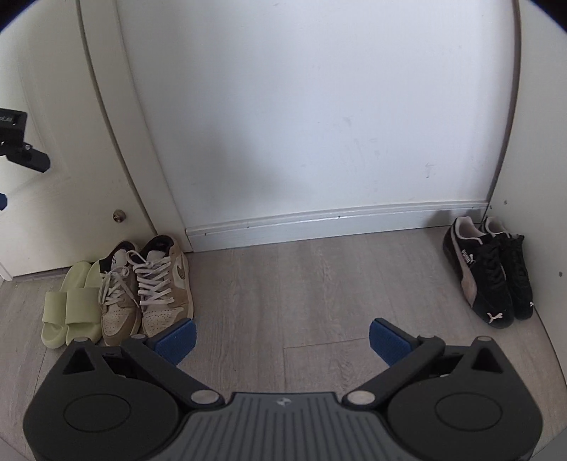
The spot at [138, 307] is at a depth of 17.2 inches.
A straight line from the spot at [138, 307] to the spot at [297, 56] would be 19.9 inches long.
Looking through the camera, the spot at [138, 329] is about 16.5 inches away.
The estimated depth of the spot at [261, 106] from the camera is 14.5 inches.
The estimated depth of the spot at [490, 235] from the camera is 16.2 inches.
